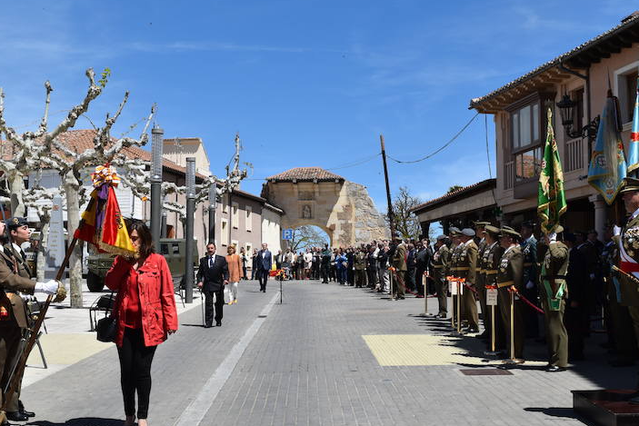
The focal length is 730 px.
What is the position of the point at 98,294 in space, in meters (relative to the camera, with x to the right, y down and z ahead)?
(-8.00, 2.96, 26.18)

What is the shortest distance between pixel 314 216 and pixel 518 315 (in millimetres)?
55496

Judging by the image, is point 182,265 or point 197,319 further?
point 182,265

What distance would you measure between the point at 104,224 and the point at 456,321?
10.4 metres

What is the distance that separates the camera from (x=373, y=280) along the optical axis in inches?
1285

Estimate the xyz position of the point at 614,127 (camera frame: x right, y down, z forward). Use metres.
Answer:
(4.75, -1.37, 11.94)

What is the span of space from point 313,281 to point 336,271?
5.27m

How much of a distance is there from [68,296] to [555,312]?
18.2m

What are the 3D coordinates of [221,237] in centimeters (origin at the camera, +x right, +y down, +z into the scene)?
(-726, 182, 5379)

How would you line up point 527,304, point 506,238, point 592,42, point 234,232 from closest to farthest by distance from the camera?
1. point 506,238
2. point 527,304
3. point 592,42
4. point 234,232

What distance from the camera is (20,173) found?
1910cm

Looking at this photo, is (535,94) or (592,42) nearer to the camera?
(592,42)

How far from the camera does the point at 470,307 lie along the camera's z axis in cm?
1373

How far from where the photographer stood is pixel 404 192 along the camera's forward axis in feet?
222

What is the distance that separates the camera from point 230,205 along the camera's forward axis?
181 ft

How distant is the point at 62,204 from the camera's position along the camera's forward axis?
38.1 m

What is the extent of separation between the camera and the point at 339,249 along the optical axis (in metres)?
41.5

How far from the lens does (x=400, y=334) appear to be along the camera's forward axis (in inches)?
546

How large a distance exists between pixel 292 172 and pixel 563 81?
4464cm

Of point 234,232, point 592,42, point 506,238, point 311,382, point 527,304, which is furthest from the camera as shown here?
point 234,232

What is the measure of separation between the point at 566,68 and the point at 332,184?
4242 cm

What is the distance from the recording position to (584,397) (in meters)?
6.81

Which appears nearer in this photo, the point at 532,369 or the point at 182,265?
the point at 532,369
